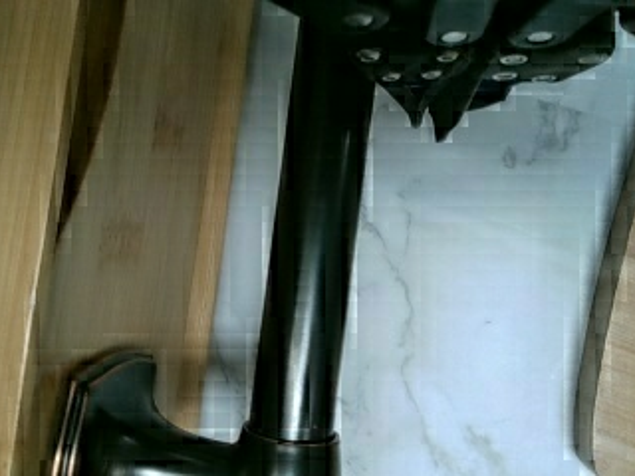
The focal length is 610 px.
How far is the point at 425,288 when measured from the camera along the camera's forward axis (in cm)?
22.9

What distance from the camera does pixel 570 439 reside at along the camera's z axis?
0.221m

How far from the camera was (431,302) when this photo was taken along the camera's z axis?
22.9cm

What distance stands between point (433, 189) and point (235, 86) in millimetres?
83

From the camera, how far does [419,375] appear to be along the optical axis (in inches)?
9.00

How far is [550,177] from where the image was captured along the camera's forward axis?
8.88 inches

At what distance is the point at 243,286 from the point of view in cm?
23.7

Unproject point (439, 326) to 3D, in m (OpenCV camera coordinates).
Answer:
(0.045, 0.033, 0.228)

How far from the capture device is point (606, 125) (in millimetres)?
224

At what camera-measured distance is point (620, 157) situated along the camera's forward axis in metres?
0.223

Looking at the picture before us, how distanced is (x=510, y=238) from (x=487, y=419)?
2.61 inches

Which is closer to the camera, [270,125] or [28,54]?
[28,54]

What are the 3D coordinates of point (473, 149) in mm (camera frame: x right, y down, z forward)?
(58, -33, 229)

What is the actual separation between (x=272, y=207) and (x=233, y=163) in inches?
0.91

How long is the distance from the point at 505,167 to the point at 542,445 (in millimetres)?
101

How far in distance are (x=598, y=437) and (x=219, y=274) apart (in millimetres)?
142

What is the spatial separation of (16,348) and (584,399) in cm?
18.2

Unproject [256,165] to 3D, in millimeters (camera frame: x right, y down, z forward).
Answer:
(-24, -28, 238)

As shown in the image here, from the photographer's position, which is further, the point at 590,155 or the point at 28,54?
the point at 590,155

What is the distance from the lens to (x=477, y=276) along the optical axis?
0.227m
